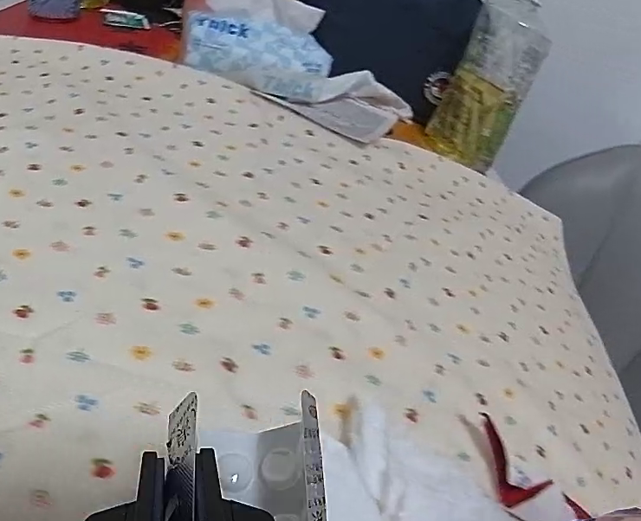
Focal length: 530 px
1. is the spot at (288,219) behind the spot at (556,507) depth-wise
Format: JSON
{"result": true}
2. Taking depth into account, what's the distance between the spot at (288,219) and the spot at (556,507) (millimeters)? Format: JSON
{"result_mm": 225}
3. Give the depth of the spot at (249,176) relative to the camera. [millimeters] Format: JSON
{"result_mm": 358}
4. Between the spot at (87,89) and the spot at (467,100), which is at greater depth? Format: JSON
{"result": "spot at (467,100)"}
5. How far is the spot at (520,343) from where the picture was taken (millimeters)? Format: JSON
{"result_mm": 338}
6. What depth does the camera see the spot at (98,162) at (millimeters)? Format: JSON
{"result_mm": 301}
